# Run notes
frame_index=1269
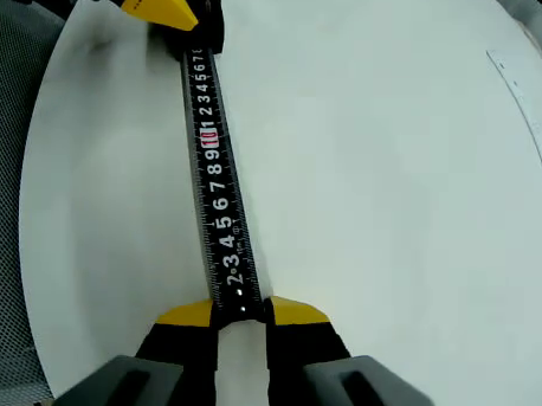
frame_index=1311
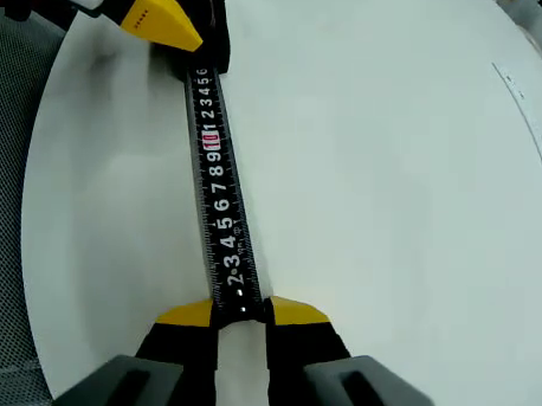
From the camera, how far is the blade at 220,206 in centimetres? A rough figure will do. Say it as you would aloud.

thirteen centimetres

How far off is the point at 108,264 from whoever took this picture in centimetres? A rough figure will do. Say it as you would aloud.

thirteen centimetres

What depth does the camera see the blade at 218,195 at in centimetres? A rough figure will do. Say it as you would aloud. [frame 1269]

thirteen centimetres

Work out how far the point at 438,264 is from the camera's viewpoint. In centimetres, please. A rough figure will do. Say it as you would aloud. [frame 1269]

fourteen centimetres

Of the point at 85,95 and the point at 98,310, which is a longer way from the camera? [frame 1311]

the point at 85,95

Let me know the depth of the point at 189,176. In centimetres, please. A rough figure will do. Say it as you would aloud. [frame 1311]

fourteen centimetres

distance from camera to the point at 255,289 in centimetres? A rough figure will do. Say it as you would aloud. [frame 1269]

twelve centimetres

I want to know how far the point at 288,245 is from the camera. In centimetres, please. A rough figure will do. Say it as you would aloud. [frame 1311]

fourteen centimetres

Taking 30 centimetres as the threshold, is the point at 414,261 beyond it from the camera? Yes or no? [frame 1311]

no

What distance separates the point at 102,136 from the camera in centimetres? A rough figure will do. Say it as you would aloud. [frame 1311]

fifteen centimetres

